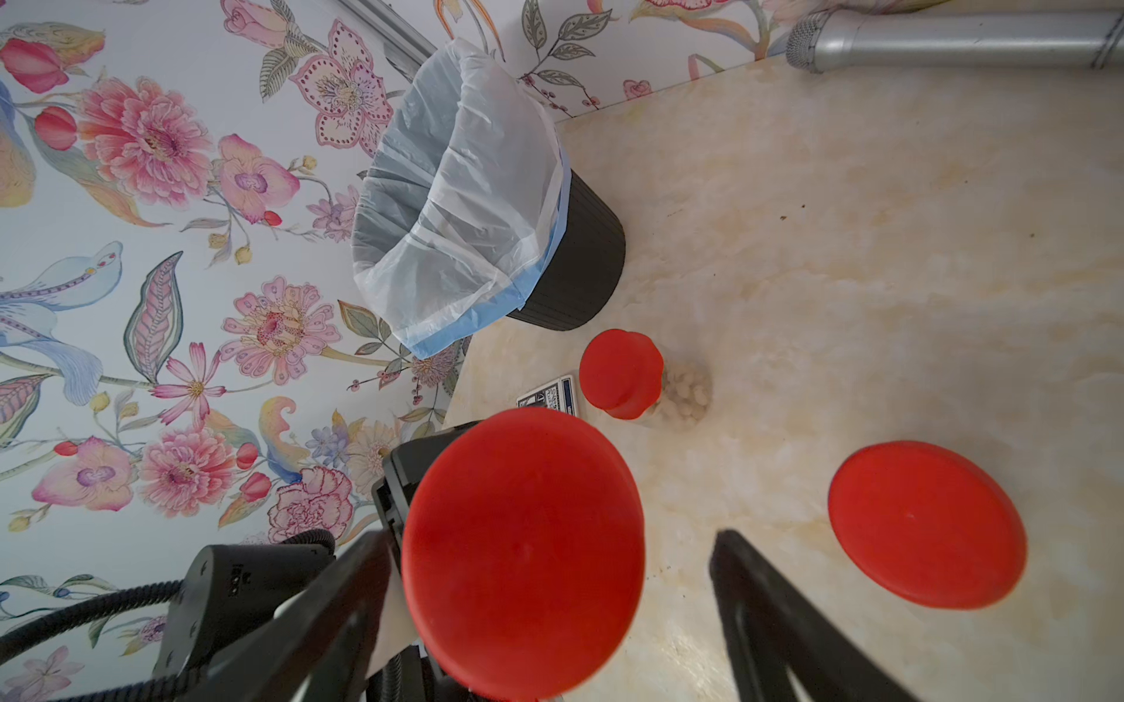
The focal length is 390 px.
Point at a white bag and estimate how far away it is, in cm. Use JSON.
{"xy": [462, 195], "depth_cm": 32.2}
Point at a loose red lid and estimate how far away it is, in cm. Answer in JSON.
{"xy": [925, 523], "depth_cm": 17.7}
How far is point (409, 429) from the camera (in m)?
0.77
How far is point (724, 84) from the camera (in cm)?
47.6
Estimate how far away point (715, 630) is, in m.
0.34
